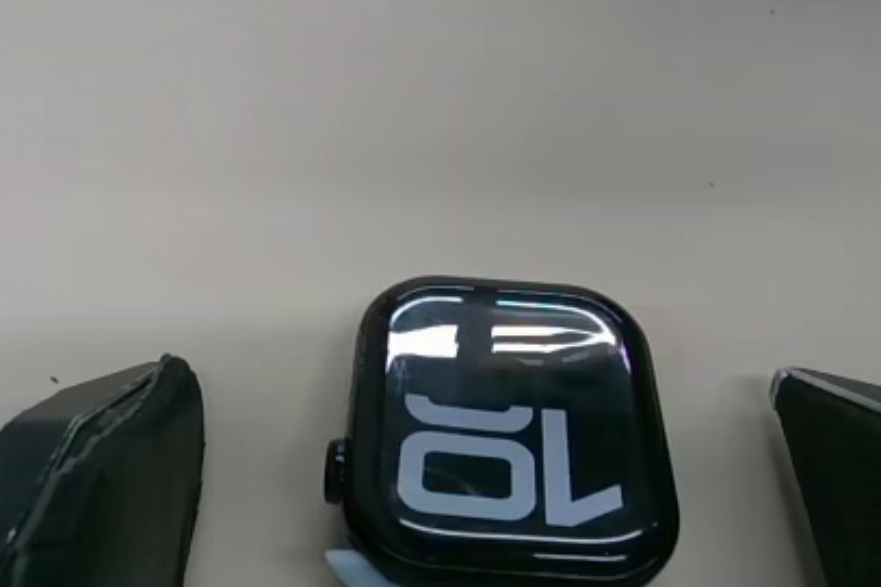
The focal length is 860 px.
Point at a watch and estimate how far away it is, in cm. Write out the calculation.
Location: (501, 466)
Edges: (332, 566), (661, 566)
Size in the image = 661 - 332 = 329 px
True size ≈ 3.4 cm
Distance = focal length * true size / size in the image = 860 * 3.4 / 329 = 8.9 cm
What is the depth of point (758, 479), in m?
0.104
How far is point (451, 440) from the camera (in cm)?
9.2
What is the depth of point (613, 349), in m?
0.101
